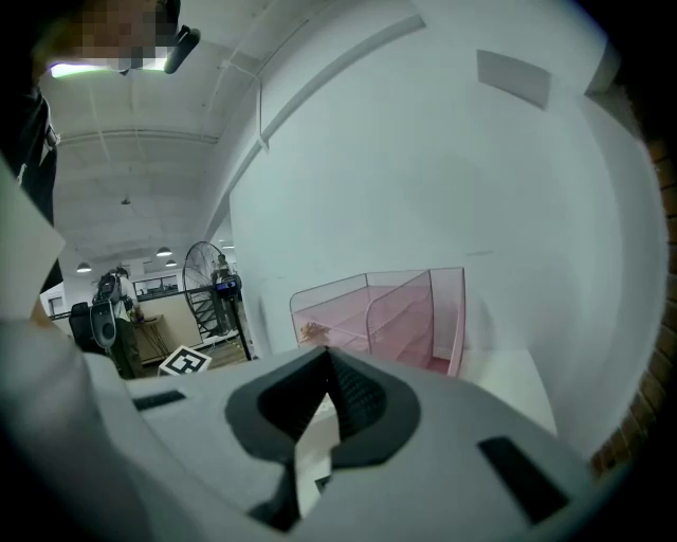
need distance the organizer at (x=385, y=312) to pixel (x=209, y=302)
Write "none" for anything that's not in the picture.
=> around 12.6 feet
